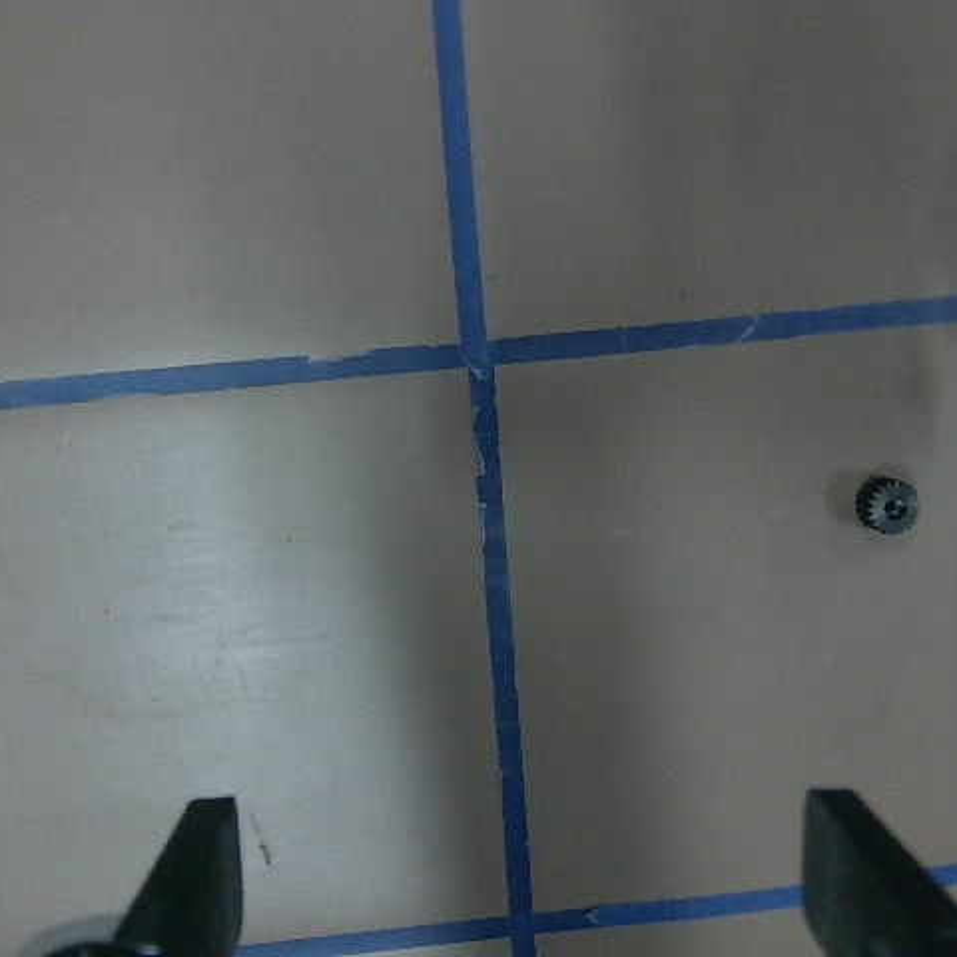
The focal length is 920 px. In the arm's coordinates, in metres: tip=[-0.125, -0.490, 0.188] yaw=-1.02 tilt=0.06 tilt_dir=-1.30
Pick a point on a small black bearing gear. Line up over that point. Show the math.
Small black bearing gear: at (888, 503)
Where the gripper would land: (451, 562)
Offset right in the picture ~ 0.171 m
Offset up in the picture ~ 0.019 m
Picture right, in the arm's axes = (cos(yaw), sin(yaw)) = (cos(-1.02), sin(-1.02)) = (0.523, -0.852)
Picture up, in the arm's axes = (-sin(yaw), cos(yaw)) = (0.852, 0.523)
Move = offset right * picture right + offset up * picture up = 0.171 * (0.523, -0.852) + 0.019 * (0.852, 0.523) = (0.106, -0.136) m
New position = tip + move = (-0.125, -0.490) + (0.106, -0.136) = (-0.019, -0.626) m
Distance to move = sqrt(0.106**2 + (-0.136)**2) = 0.172 m
Already lined up (within 0.02 m)? 0.172 >= 0.02, so no
